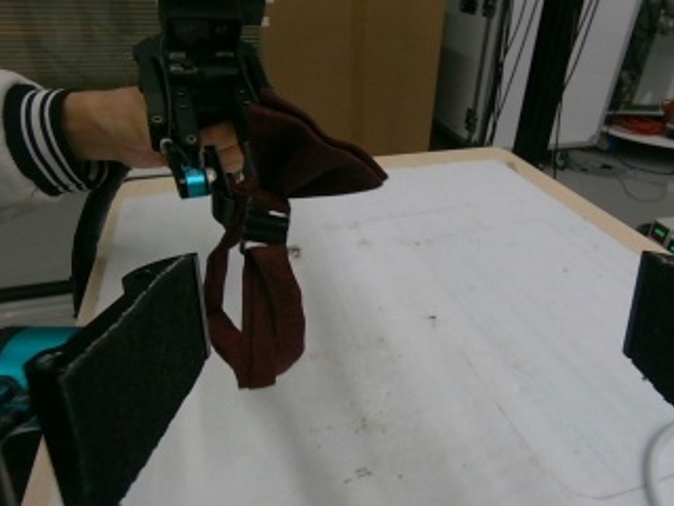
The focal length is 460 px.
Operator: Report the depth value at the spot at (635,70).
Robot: 2668 mm.
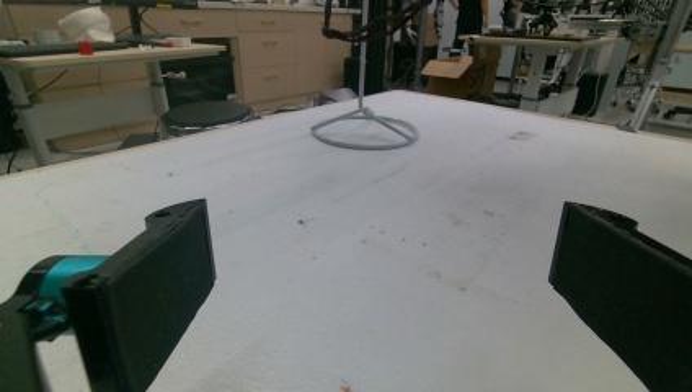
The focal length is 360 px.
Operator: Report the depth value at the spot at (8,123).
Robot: 1958 mm.
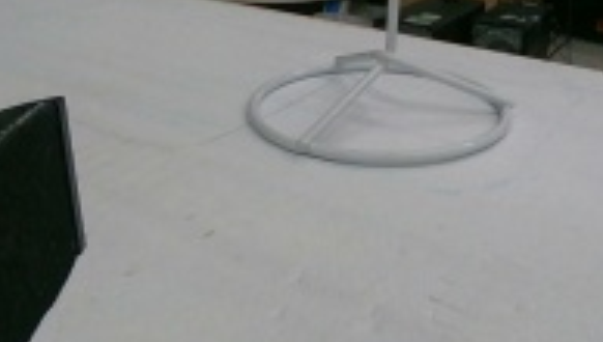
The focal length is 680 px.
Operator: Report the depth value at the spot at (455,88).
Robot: 389 mm.
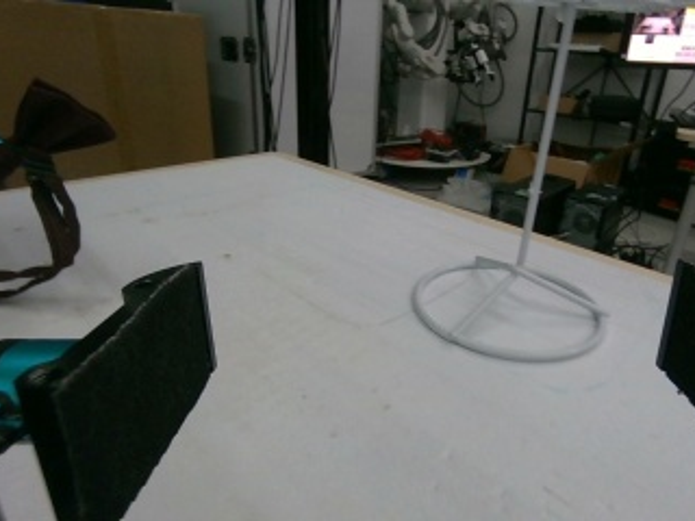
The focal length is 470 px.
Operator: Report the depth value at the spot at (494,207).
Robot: 1694 mm.
